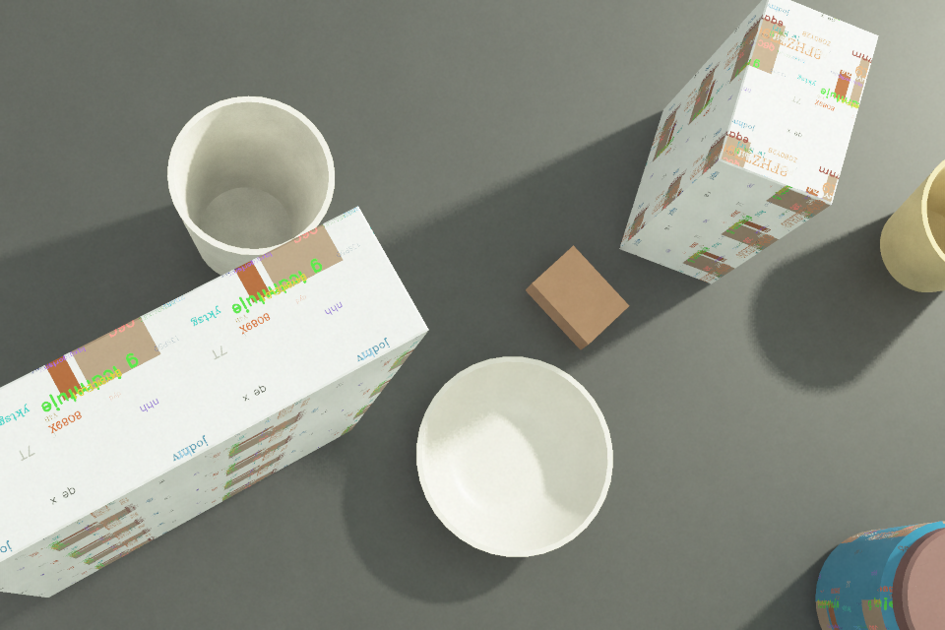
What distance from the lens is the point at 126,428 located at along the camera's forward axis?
496mm

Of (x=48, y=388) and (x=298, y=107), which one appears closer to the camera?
(x=48, y=388)

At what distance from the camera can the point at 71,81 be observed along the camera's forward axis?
2.676ft

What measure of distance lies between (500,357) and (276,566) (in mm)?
168

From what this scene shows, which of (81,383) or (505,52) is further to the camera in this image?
(505,52)

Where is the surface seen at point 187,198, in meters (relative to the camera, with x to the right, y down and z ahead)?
(-0.150, -0.061, 0.752)

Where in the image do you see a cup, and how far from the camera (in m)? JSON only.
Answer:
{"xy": [249, 178], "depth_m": 0.806}

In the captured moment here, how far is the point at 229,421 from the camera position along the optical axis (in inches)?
19.81

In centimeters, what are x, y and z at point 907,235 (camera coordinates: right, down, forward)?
(25.4, -4.6, 83.7)

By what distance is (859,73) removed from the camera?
0.712 m

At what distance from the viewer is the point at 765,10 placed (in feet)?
2.328

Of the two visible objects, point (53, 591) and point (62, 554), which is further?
point (53, 591)

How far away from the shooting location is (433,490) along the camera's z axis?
2.563ft

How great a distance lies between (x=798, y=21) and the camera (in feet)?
2.334

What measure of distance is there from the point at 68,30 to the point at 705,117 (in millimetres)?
366

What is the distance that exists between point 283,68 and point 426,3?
0.097 m

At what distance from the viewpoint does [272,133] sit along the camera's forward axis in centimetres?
74.8

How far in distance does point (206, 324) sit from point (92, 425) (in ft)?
0.173
